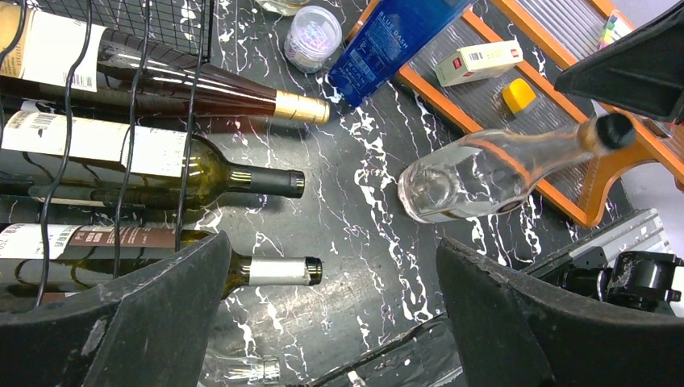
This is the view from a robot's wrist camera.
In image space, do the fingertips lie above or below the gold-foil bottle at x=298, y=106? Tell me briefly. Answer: In the image, the fingertips are below the gold-foil bottle at x=298, y=106.
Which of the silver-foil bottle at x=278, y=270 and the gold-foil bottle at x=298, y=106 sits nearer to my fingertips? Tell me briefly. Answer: Nearer: the silver-foil bottle
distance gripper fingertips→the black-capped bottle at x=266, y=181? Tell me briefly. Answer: 20.8 cm in a straight line.
